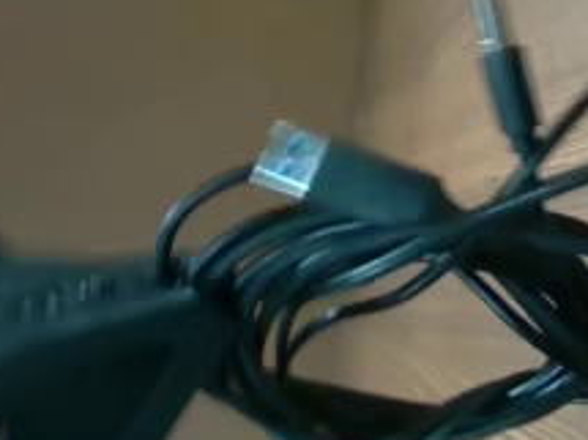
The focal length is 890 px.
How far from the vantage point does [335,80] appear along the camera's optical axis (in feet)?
3.212

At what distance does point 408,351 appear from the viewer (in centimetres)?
68.2

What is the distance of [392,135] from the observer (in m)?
0.793

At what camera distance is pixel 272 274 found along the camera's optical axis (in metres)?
0.193

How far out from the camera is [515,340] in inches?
18.51

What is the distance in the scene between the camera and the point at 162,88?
0.968m

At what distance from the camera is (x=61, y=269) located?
0.728 feet

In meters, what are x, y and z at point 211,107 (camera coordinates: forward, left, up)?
(0.970, 0.080, 0.118)

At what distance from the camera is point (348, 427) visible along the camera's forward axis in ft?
0.670

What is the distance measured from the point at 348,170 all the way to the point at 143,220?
0.797 meters

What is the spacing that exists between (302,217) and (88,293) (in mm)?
54

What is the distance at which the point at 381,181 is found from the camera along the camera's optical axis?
18.1cm

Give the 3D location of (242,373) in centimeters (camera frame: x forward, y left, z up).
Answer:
(20.8, 1.0, -3.4)

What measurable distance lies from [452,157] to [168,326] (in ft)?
1.421

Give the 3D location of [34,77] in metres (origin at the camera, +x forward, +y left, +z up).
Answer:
(0.964, 0.252, 0.144)

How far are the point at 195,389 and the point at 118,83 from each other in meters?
0.791
